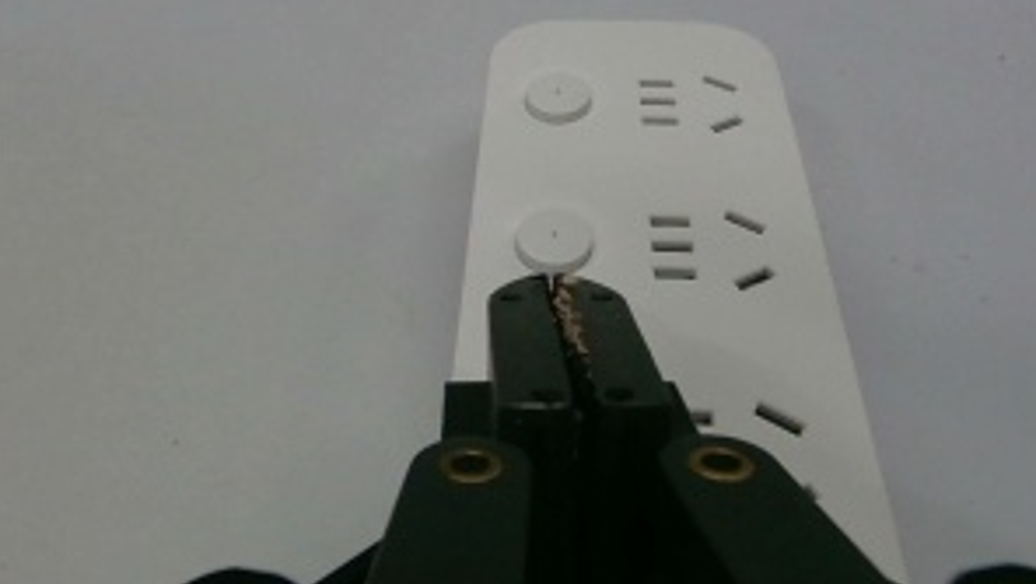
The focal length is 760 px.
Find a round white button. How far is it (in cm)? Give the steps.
Position in the image: (554, 239)
Opposite edges: (516, 243), (593, 243)
Size in pixels = 593 - 516 = 77 px
Physical size ≈ 1.4 cm
Depth = focal length * physical size / size in pixels = 760 * 1.4 / 77 = 13.8 cm
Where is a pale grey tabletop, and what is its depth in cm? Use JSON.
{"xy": [89, 208], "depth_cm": 19.5}
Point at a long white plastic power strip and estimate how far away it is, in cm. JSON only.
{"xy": [719, 169], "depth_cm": 15.3}
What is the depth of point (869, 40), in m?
0.226
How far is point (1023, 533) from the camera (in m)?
0.137
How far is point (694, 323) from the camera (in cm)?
13.1
